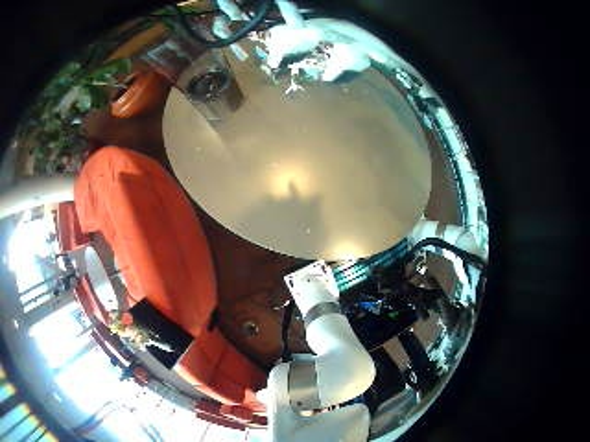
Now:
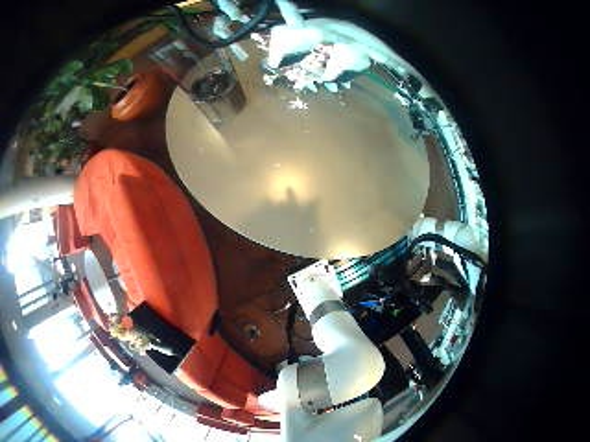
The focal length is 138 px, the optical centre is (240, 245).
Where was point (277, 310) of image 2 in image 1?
[276, 306]
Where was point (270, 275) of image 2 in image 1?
[269, 272]
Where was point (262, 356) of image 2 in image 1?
[261, 352]
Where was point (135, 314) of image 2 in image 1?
[135, 310]
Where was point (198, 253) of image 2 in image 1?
[197, 250]
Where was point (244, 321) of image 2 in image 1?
[243, 317]
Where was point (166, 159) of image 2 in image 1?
[164, 157]
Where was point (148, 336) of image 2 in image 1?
[148, 332]
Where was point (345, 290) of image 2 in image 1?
[344, 290]
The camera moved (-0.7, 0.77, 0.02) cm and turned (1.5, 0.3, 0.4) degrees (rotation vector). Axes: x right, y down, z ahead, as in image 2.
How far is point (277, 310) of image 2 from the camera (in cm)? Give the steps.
Match in image 1: (276, 306)
Lens distortion: small
With the camera's turn undone = (276, 306) rotated by (-1.5, -0.3, -0.4) degrees = (276, 310)
Shift in x = 276 − 277 = -1 px, too small to triangulate
Depth by eye ≈ 111.7 cm
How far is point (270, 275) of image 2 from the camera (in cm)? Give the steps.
Match in image 1: (269, 272)
Lens distortion: small
With the camera's turn undone = (269, 272) rotated by (-1.5, -0.3, -0.4) degrees = (269, 276)
Shift in x = 269 − 270 = -1 px, too small to triangulate
Depth by eye ≈ 106.6 cm
